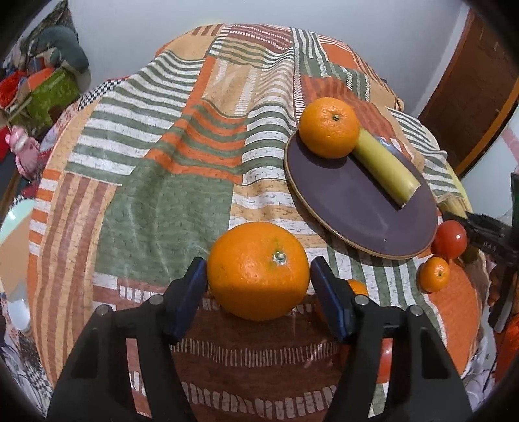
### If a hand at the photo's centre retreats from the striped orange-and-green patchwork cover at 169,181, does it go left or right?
right

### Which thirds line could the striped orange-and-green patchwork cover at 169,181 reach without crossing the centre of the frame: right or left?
left

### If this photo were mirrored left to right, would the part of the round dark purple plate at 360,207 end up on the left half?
yes

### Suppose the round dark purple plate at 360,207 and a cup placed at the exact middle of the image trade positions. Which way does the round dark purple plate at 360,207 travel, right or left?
left

